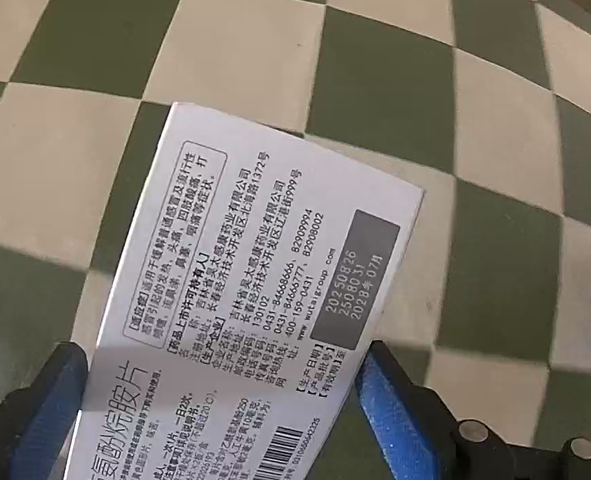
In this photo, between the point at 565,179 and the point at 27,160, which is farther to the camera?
the point at 565,179

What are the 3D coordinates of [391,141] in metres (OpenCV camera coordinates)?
(0.050, -0.049, 0.205)

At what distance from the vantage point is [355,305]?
117 millimetres

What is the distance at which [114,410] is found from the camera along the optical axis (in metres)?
0.106

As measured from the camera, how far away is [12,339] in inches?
6.26

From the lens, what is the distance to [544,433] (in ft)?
0.638

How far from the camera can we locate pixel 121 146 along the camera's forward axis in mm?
182

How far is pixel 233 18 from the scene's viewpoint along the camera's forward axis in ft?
0.665

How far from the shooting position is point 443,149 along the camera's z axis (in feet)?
0.686

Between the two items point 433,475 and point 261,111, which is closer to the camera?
point 433,475

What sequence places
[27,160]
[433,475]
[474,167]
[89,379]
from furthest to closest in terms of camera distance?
[474,167], [27,160], [89,379], [433,475]

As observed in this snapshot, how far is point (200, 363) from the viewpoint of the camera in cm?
11.1

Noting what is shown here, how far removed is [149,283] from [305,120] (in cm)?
12.5

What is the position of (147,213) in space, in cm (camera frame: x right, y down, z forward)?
(-3.8, -0.7, 10.3)

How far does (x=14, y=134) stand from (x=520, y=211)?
27.7 centimetres

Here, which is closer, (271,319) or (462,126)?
(271,319)

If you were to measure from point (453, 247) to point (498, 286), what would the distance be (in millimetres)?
35

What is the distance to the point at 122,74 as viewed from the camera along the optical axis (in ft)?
0.618

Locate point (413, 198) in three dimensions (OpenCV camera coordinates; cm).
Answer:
(3.4, -1.2, 11.7)

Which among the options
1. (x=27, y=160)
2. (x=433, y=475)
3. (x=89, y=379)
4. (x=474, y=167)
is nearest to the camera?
(x=433, y=475)

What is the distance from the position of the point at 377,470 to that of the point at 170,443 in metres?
0.115

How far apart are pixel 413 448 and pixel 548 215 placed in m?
0.194

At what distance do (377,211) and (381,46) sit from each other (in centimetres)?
14.3
